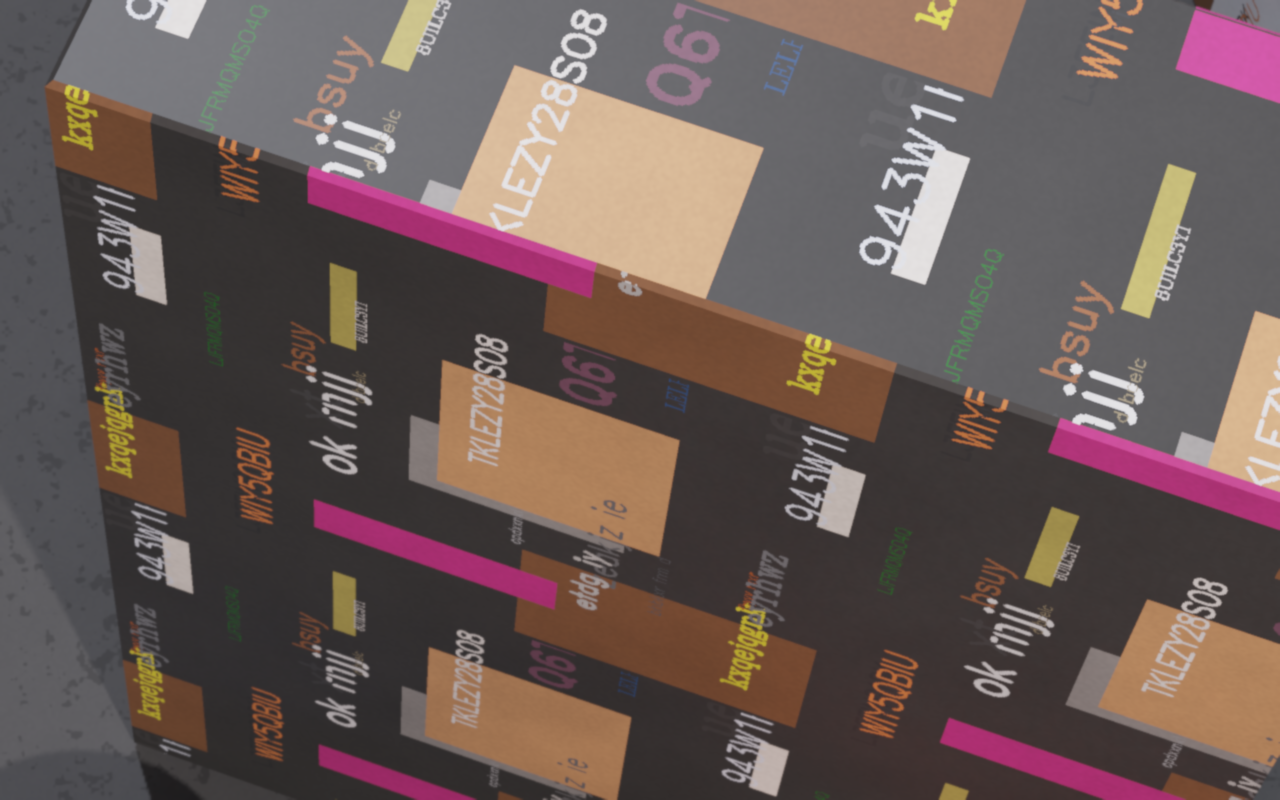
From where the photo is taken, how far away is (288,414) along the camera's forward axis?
0.49 meters

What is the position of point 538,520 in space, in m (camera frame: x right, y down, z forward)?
(-0.013, 0.015, 0.491)

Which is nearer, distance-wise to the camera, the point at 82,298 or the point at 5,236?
the point at 82,298

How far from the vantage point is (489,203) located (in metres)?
0.43

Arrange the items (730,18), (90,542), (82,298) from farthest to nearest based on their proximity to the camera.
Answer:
(90,542)
(82,298)
(730,18)

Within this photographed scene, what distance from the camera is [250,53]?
0.44 meters

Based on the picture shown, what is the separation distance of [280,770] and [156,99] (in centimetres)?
19.2

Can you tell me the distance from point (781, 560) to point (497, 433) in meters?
0.04

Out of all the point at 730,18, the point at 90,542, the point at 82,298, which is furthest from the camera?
the point at 90,542

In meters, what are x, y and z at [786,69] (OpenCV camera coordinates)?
(0.017, -0.038, 0.441)

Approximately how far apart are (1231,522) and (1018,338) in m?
0.03

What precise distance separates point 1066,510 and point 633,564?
0.07 m

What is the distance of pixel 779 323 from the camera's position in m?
0.43

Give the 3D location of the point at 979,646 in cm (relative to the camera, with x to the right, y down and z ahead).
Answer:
(4.2, 3.1, 47.9)

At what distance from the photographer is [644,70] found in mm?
440

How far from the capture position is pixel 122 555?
548mm

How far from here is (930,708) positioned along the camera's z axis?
0.50 m

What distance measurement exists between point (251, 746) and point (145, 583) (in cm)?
5.3

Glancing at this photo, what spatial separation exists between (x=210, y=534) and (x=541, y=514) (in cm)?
6.3

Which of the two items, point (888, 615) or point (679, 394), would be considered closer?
point (679, 394)

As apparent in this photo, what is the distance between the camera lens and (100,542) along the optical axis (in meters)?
0.63

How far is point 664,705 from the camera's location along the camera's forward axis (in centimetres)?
52.9

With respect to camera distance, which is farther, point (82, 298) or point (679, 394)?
point (82, 298)
